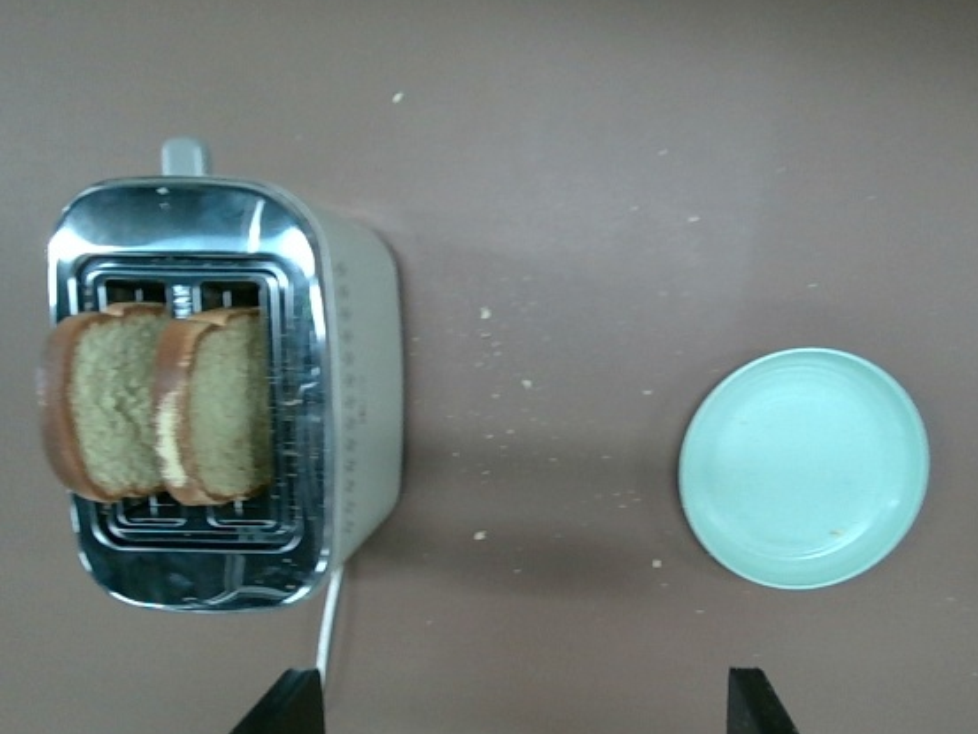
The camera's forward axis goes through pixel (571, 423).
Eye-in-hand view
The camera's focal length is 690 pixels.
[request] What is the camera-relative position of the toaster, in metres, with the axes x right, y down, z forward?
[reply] (-0.203, -0.098, 0.362)
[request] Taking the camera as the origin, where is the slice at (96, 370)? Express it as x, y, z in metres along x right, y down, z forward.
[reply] (-0.242, -0.027, 0.346)
